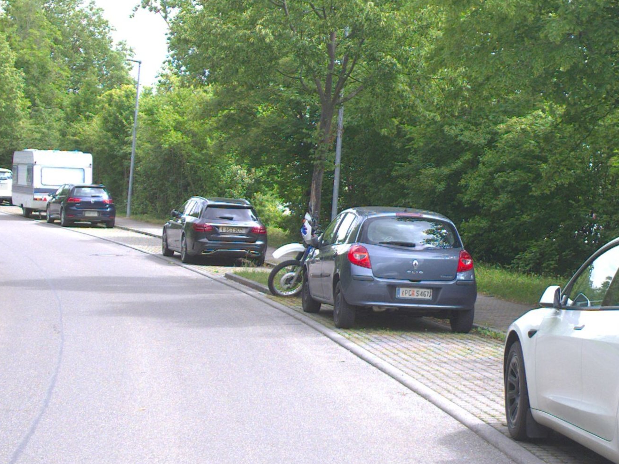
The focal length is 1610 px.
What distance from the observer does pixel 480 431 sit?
1130 cm

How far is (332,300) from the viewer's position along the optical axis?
70.5 feet

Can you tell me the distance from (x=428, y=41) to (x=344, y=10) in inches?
73.2

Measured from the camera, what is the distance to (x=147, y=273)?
1204 inches

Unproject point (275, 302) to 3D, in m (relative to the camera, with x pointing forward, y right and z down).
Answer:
(23.69, -0.50, 1.03)

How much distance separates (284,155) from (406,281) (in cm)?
2605

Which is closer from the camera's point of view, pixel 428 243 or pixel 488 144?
pixel 428 243

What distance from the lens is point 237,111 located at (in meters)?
46.5

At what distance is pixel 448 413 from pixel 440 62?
1557 cm

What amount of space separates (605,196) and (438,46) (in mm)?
7356

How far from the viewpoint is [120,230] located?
4883 cm

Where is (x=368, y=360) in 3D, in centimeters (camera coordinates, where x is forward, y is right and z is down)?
(1617, 59, 128)

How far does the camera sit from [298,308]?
885 inches

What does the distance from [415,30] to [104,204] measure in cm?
2772

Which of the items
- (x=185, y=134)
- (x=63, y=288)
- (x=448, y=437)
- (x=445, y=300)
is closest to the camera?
(x=448, y=437)

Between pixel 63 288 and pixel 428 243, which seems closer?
pixel 428 243

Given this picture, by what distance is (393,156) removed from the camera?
39.2 metres

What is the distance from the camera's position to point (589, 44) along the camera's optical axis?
788 inches

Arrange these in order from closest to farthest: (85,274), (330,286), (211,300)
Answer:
(330,286) → (211,300) → (85,274)

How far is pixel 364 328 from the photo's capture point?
19255 millimetres

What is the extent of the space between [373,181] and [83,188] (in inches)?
550

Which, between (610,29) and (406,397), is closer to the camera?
(406,397)

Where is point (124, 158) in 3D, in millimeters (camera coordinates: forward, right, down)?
(67680, -7770, -3038)
